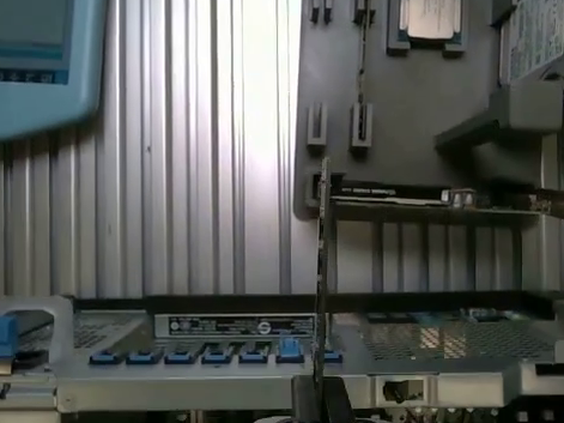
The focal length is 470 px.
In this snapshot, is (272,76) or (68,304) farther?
(272,76)

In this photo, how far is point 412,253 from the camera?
407mm

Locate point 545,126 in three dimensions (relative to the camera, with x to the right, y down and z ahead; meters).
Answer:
(0.145, -0.047, 0.258)

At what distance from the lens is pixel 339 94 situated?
39.5 cm

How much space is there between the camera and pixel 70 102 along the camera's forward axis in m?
0.368

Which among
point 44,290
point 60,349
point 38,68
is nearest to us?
point 60,349

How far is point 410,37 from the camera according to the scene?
0.387 m

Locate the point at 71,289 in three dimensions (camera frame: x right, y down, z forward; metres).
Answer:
(-0.181, 0.067, 0.403)

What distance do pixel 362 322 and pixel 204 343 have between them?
0.126 metres

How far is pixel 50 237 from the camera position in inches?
15.93

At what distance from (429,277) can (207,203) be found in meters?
0.202

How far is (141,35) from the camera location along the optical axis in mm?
408

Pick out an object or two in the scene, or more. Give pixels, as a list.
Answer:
- ram (321, 266)

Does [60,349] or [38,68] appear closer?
[60,349]

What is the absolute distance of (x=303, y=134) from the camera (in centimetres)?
39.3

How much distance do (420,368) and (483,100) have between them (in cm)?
25.3

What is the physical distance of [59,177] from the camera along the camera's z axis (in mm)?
405

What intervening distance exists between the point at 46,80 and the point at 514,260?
41.7 cm
